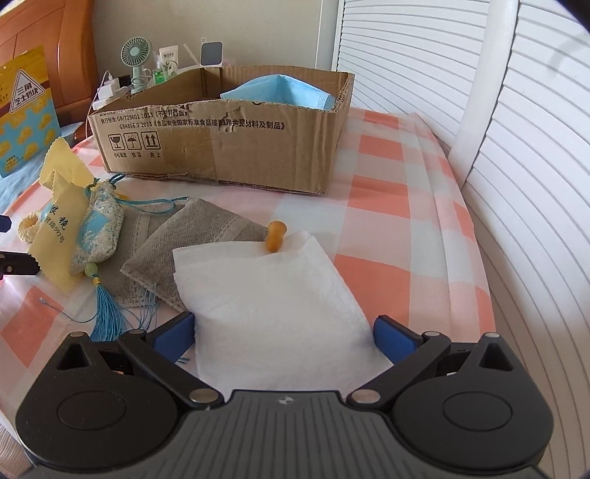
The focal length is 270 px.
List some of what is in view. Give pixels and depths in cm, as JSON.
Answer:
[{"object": "small orange earplug", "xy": [276, 235], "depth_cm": 16.7}, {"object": "blue face mask", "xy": [280, 90], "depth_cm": 28.9}, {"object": "white tissue", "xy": [273, 306], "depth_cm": 13.5}, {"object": "yellow cloth", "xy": [61, 206], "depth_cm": 15.6}, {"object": "cardboard box", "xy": [229, 147], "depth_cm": 21.0}, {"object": "grey mask", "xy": [199, 235], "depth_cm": 17.2}]

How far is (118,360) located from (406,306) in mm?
157

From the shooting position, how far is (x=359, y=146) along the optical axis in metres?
0.309

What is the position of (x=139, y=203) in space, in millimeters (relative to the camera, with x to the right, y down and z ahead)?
(-120, -41, 200)

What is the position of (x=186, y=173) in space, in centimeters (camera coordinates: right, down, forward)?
(-9.3, -7.6, 23.9)

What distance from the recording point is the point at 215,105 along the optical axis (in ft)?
0.601

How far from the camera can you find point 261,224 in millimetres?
212

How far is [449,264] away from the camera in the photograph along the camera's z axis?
0.604ft

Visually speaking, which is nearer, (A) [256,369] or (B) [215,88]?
(A) [256,369]

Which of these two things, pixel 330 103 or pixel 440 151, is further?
pixel 440 151

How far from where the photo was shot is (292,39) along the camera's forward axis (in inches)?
30.70

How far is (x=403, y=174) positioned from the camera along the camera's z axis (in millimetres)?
269

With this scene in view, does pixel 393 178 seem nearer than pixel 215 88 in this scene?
Yes

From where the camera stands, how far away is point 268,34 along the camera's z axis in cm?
75.7

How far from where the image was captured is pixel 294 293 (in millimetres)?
143

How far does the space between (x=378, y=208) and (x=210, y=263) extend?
14.9 centimetres

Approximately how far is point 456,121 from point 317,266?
390mm

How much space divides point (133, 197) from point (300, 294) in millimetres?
195
